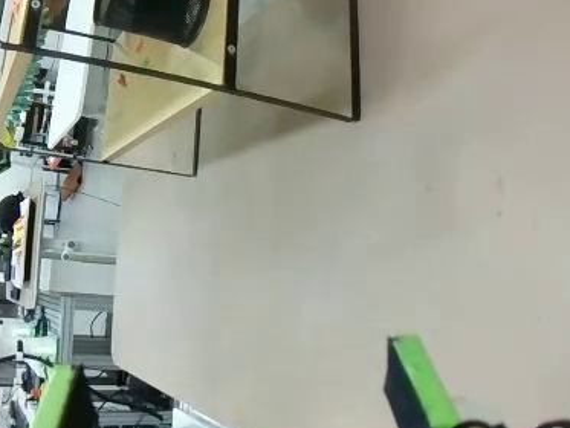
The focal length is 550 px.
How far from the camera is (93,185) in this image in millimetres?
4340

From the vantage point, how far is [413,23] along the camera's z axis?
1.671 ft

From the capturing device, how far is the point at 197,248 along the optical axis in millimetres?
857

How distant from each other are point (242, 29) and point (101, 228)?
3533mm

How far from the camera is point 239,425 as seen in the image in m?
0.70

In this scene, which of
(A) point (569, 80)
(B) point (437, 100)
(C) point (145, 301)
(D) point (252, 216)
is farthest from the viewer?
(C) point (145, 301)

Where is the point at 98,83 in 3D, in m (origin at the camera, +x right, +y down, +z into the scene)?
(-0.730, -0.517, 2.045)

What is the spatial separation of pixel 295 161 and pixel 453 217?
0.25 m

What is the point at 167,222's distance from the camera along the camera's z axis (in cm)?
98.2

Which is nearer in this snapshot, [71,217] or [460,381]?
[460,381]

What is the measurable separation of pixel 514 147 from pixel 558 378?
0.18 meters

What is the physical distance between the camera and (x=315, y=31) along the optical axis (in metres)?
0.65

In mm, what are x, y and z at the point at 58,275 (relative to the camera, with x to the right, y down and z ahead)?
(-1764, 500, 4055)

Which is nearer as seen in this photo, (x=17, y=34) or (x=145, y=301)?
(x=17, y=34)

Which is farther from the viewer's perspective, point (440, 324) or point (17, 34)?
point (440, 324)

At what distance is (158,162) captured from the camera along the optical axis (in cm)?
103.9

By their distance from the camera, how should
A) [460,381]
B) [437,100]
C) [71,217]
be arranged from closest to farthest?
1. [460,381]
2. [437,100]
3. [71,217]

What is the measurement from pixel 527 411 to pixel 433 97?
281mm

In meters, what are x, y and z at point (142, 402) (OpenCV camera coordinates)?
(-0.708, 0.973, 2.643)

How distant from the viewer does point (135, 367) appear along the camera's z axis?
1.05 m

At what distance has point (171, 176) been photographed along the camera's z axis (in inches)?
38.75

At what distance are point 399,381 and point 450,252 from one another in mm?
334

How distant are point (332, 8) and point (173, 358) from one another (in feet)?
2.00
